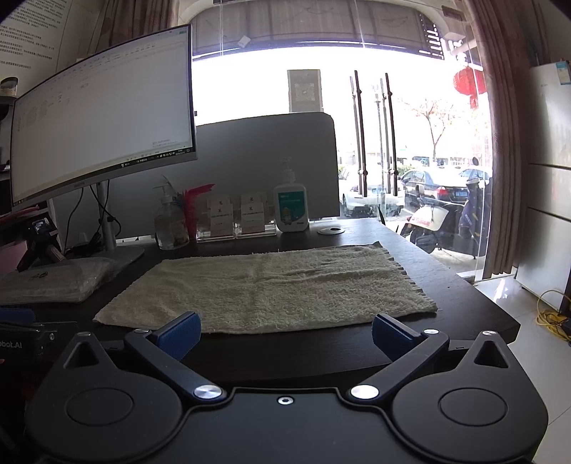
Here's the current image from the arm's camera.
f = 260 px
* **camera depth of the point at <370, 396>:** 54 mm
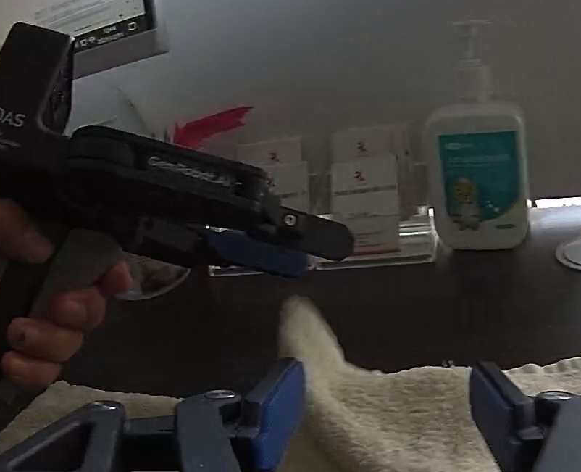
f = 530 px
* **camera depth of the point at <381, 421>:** 264 mm
